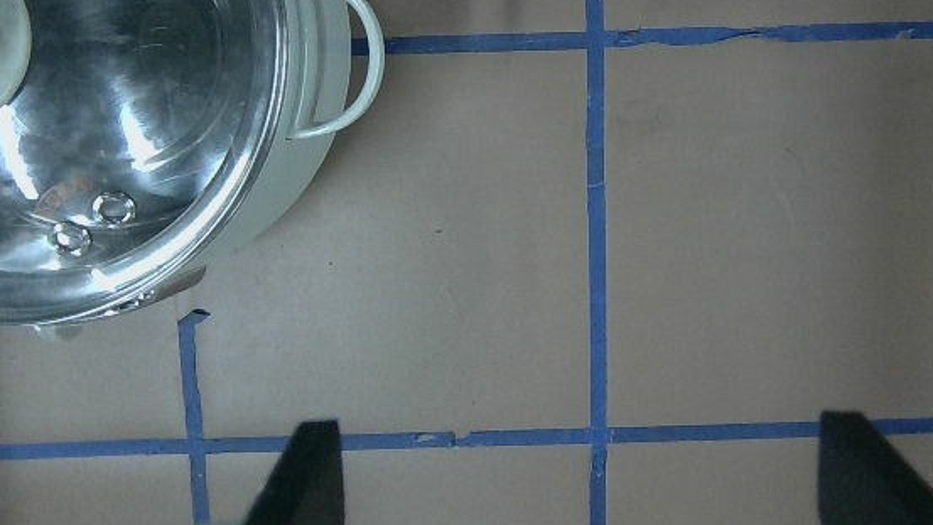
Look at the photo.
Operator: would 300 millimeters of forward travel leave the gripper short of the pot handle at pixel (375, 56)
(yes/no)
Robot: no
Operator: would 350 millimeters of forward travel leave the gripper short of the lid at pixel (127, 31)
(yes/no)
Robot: no
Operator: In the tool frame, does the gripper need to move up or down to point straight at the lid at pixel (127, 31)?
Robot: You'd move up.
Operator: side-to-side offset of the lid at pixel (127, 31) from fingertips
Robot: Close to 0.22 meters to the left.
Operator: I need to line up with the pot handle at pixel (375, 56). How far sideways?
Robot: 0.07 meters to the left, more or less.
